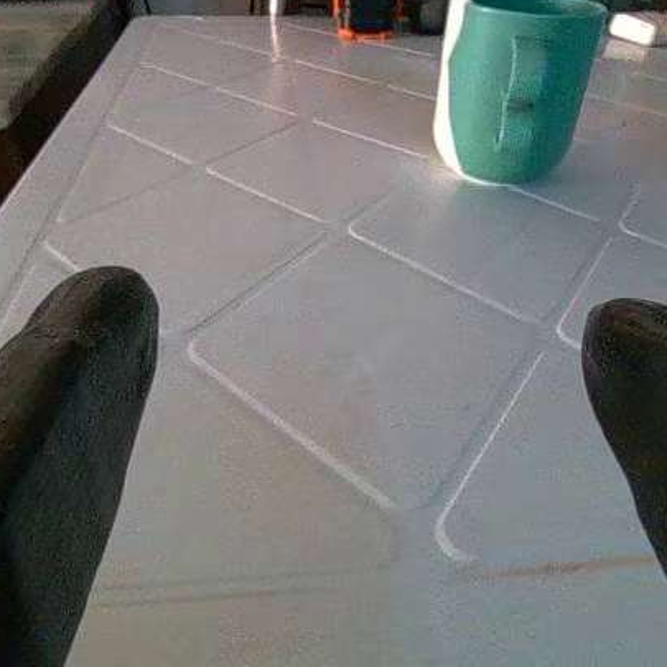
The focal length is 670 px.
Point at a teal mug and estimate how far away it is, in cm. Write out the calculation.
Position in the image: (519, 48)
Edges: (441, 73), (581, 100)
Size in pixels = √((581 − 441)² + (100 − 73)²) = 143 px
True size ≈ 7.2 cm
Distance from the camera = focal length × true size ÷ size in pixels = 670 × 7.2 ÷ 143 = 33.7 cm
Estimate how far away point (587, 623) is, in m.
0.15
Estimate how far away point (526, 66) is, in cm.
31.1
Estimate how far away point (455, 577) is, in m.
0.16
